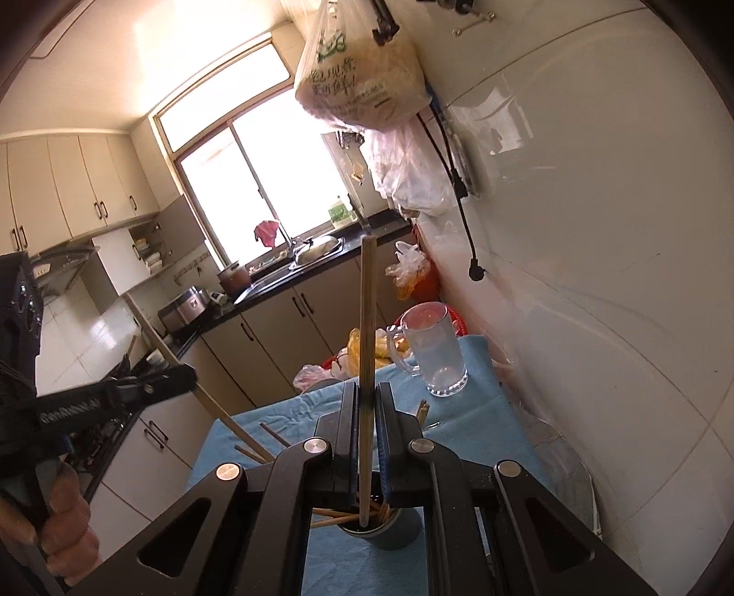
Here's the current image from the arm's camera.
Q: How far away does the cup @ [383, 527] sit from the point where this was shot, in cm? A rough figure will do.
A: 23 cm from the camera.
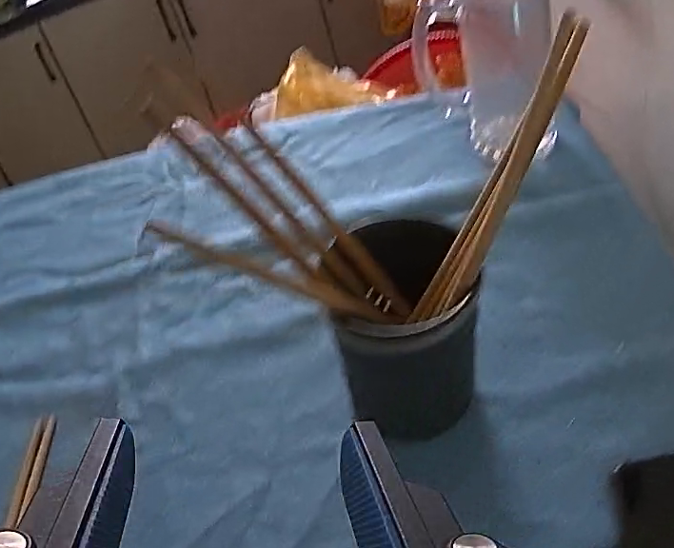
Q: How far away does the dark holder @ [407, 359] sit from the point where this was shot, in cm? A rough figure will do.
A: 26 cm from the camera.
